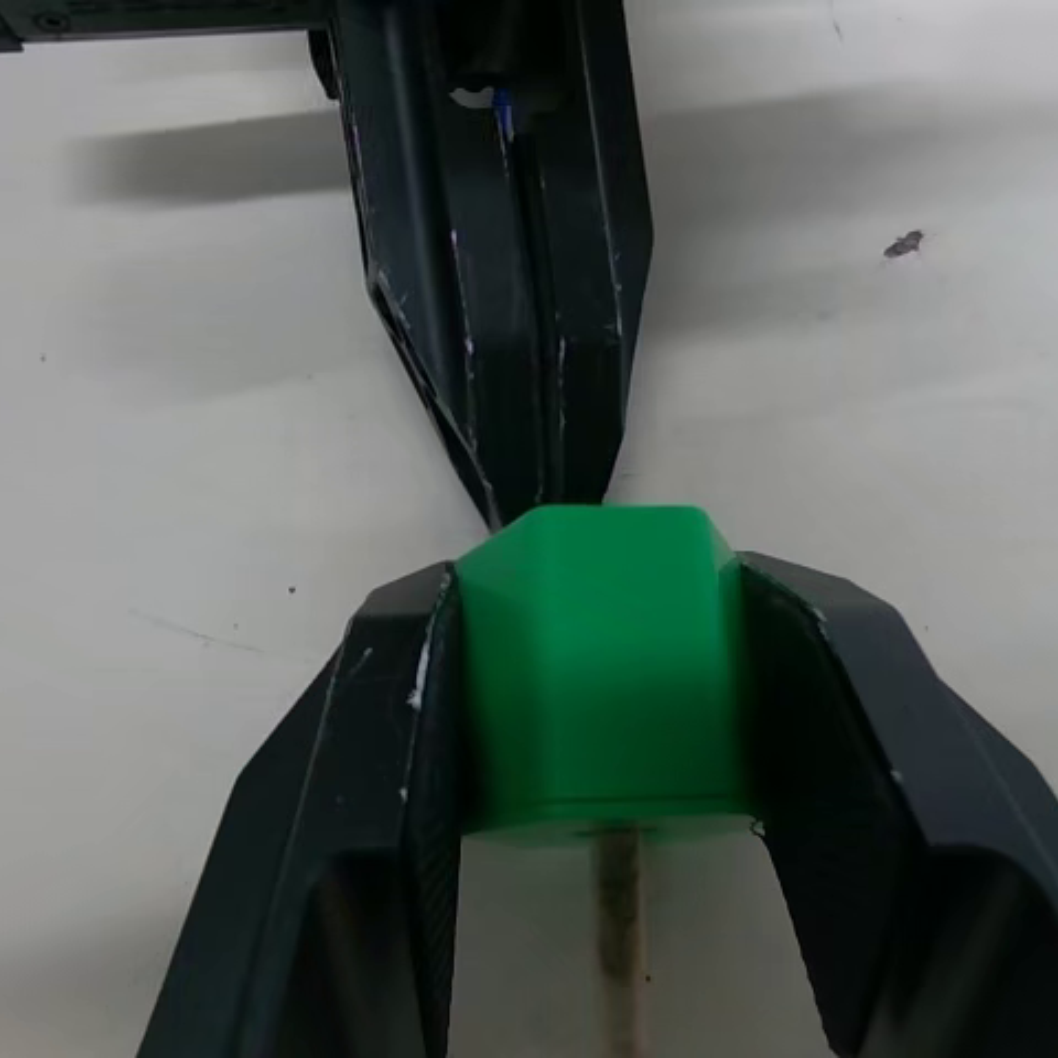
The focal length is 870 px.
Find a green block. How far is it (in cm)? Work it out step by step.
Location: (600, 660)
Edges: (595, 508), (612, 825)
Span in pixels = √((612 - 595)² + (825 - 508)²) = 317 px
Actual span ≈ 2.8 cm
Distance = focal length · actual span / span in pixels = 870 · 2.8 / 317 = 7.7 cm
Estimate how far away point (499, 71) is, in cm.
9.9
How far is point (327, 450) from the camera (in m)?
0.12
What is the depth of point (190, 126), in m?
0.13
